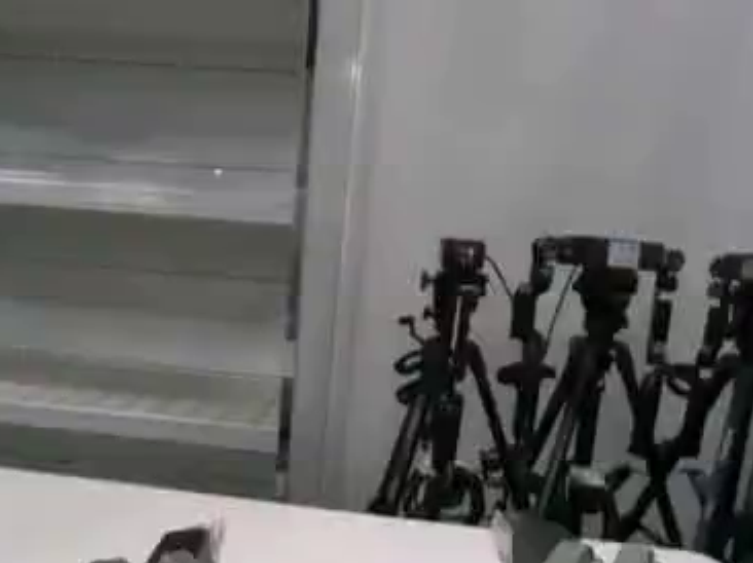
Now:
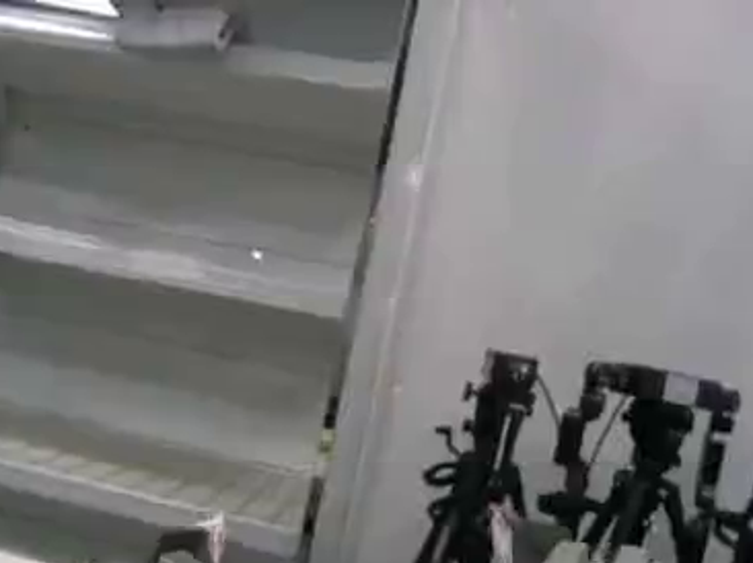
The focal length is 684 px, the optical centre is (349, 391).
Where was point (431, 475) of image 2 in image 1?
[400, 365]
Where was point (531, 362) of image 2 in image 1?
[478, 245]
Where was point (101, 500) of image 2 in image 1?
[93, 423]
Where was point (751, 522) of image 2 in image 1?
[701, 372]
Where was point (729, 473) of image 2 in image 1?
[677, 329]
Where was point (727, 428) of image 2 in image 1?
[672, 286]
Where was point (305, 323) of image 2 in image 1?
[264, 234]
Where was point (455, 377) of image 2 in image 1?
[417, 269]
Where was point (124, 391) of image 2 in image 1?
[100, 322]
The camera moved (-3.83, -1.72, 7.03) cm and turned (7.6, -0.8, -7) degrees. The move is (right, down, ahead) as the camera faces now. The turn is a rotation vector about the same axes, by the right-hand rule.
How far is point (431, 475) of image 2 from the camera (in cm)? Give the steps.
Same point in image 1: (400, 365)
Lens distortion: small
With the camera's turn undone = (400, 365) rotated by (-7.6, 0.8, 7) degrees = (407, 463)
Disparity in x = 407 − 431 = -24 px
Pixels from centre = 407 − 349 = 58 px
Depth = (focal length × move right − pixels from centre × move ahead) ÷ disparity = (684 × (-3.83) − 58 × 7.03) ÷ (-24) = (-2619.72 − 407.74) ÷ (-24) = -3027.46 ÷ (-24) = 126.1 cm
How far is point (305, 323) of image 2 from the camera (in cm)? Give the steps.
Same point in image 1: (264, 234)
Lens distortion: small
With the camera's turn undone = (264, 234) rotated by (-7.6, 0.8, 7) degrees = (289, 319)
Disparity in x = 289 − 305 = -16 px
Pixels from centre = 289 − 349 = -60 px
Depth = (focal length × move right − pixels from centre × move ahead) ÷ disparity = (684 × (-3.83) − (-60) × 7.03) ÷ (-16) = (-2619.72 − (-421.8)) ÷ (-16) = -2197.92 ÷ (-16) = 137.4 cm
